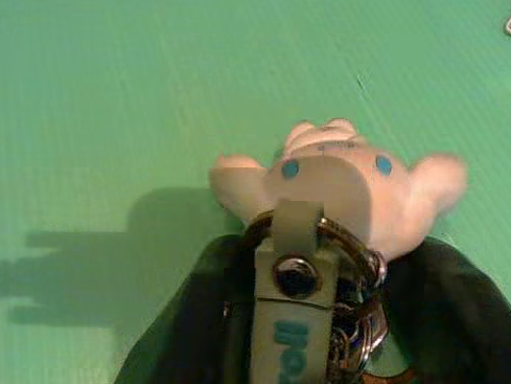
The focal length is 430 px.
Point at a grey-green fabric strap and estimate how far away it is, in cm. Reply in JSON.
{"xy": [292, 328], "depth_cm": 8.3}
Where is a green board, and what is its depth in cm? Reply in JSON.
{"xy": [108, 81], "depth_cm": 12.4}
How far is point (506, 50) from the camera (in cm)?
13.0
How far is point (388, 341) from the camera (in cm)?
9.1
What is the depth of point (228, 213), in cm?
10.1
